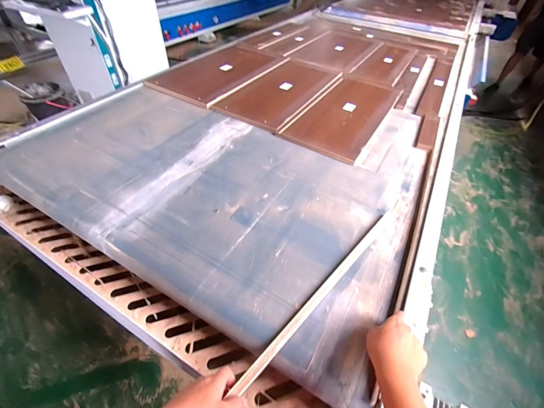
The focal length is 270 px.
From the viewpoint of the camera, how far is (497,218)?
2.262m

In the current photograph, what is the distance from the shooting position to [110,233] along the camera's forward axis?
70.7cm

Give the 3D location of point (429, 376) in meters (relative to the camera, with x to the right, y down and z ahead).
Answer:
(0.817, 0.895, 1.418)

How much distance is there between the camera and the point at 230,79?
1392mm

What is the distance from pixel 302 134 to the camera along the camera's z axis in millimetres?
1047

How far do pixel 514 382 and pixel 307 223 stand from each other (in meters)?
1.580

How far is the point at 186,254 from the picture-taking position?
2.216 ft

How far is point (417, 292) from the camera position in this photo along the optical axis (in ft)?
2.038

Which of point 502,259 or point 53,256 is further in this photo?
point 502,259

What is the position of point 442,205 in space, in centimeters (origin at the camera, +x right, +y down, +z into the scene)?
(51.3, 0.3, 82.2)

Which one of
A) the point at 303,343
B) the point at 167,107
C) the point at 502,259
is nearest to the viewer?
the point at 303,343

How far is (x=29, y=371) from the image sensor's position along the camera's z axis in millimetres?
1280

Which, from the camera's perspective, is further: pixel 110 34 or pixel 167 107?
pixel 110 34

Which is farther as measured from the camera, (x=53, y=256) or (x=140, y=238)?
(x=53, y=256)

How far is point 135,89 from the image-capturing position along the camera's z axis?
1.246m

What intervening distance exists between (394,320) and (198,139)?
845mm

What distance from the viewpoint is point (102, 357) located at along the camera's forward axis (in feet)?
4.394

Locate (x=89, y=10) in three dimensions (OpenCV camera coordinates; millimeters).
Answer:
(-1291, -1374, 1937)

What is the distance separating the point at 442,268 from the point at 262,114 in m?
1.639

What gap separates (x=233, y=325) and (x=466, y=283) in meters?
1.837

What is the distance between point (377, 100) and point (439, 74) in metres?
0.640

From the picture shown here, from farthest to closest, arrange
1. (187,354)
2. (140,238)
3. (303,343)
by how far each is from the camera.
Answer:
(140,238) > (187,354) > (303,343)

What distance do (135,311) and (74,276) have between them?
0.227 meters
